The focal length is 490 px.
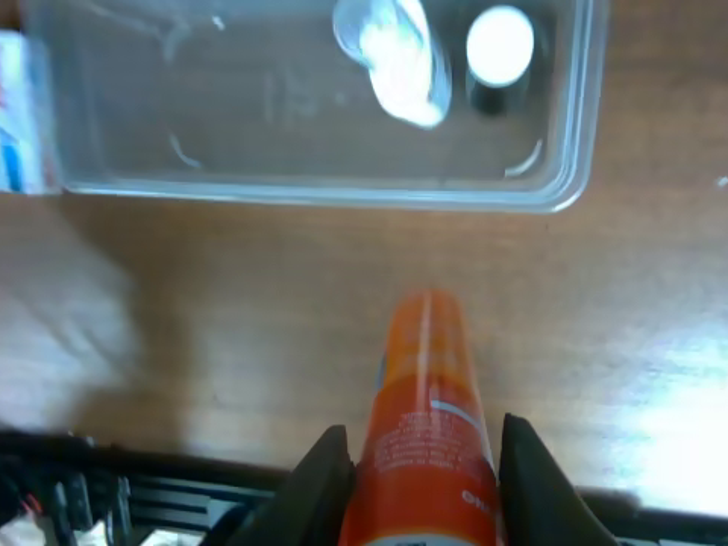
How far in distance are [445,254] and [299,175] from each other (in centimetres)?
12.6

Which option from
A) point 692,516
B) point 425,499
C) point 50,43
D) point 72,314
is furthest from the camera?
point 72,314

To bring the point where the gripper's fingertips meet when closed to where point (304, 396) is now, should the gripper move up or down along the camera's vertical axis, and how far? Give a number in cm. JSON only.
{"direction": "down", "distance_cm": 7.1}

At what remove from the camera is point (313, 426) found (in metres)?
0.43

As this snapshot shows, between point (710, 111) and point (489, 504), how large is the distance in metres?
0.33

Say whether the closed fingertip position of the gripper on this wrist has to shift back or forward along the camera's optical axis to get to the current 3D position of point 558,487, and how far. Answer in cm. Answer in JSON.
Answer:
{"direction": "back", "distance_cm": 2.9}

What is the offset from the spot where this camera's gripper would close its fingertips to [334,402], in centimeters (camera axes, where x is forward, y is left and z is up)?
(32.5, 3.2, -7.5)

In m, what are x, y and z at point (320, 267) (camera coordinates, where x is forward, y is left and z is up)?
(0.395, 0.033, 0.004)

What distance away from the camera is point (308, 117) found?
0.37 m

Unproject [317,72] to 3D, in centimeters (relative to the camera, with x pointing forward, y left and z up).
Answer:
(35.8, 3.3, 14.5)

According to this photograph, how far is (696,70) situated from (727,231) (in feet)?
0.35

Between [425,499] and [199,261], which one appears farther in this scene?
[199,261]

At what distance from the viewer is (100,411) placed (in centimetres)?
49.3

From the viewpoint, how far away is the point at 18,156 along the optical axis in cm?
41.7

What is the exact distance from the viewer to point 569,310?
1.135ft

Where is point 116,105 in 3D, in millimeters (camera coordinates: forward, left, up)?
(411, 199, 135)

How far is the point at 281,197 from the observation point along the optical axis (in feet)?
1.28

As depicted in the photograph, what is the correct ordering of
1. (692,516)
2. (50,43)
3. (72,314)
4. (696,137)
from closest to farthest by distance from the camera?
(696,137) < (692,516) < (50,43) < (72,314)

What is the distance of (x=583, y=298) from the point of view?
341 mm

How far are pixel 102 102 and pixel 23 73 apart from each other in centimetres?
5.5

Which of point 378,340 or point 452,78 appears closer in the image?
point 452,78

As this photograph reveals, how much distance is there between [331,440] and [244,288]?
34.7cm

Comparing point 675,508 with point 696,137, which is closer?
point 696,137

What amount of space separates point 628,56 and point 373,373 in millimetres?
292

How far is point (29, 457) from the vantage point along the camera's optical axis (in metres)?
0.51

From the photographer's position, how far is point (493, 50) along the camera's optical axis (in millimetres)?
219

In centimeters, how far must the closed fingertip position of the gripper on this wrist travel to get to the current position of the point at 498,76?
18.6
